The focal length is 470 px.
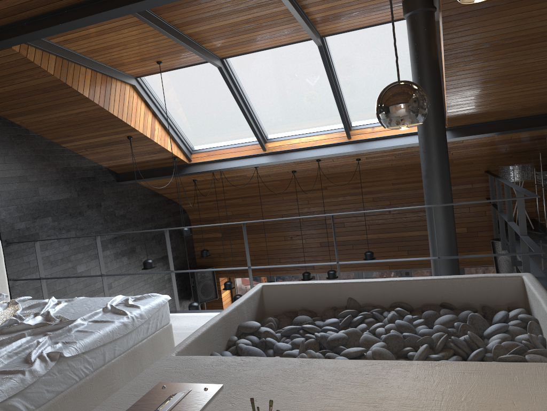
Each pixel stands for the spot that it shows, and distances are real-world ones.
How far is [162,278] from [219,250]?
149 cm

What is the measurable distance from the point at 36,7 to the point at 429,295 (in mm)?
3927

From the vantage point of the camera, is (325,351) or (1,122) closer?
(325,351)

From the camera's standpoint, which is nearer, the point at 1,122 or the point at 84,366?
the point at 84,366

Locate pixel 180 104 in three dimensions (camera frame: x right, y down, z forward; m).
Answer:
(-1.35, -1.46, 6.92)

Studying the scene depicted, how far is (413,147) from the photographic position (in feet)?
22.9

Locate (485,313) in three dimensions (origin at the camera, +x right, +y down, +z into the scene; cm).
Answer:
(128, 66, 285)

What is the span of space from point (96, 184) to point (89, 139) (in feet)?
3.49

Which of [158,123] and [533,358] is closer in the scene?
[533,358]

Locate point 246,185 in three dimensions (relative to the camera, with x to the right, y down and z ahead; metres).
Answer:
(-0.50, -0.34, 8.78)

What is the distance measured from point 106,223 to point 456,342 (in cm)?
649

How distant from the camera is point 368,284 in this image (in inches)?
126

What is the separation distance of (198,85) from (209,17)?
6.01 ft

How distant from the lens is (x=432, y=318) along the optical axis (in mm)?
2851

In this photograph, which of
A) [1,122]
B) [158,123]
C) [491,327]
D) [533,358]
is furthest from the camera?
[158,123]

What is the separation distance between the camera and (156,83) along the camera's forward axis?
6.63 m

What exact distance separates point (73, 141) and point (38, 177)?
716mm

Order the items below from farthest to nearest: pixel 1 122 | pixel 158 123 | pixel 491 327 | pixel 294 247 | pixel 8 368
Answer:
pixel 294 247 → pixel 158 123 → pixel 1 122 → pixel 491 327 → pixel 8 368

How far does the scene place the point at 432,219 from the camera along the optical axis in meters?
4.93

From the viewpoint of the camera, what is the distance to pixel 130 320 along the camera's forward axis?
2916 millimetres

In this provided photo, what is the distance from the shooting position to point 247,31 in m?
5.23

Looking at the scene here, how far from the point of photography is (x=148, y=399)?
73.1 inches

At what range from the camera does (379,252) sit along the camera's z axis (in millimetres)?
9021
